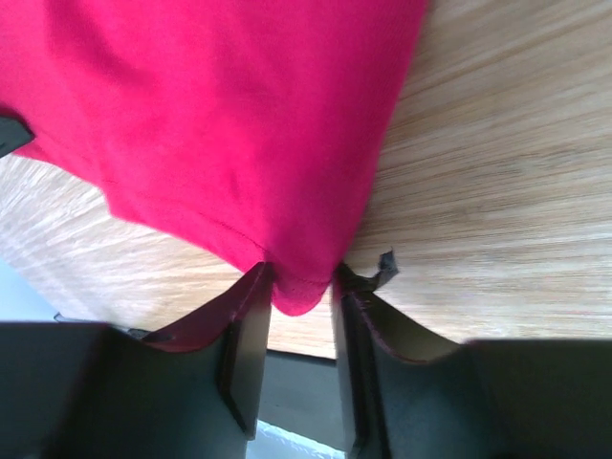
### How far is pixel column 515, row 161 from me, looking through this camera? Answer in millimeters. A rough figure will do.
88 millimeters

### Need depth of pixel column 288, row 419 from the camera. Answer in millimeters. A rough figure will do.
299 millimeters

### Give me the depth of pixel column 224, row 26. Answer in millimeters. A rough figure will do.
99 millimeters

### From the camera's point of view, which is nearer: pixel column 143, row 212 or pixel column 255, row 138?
Pixel column 255, row 138

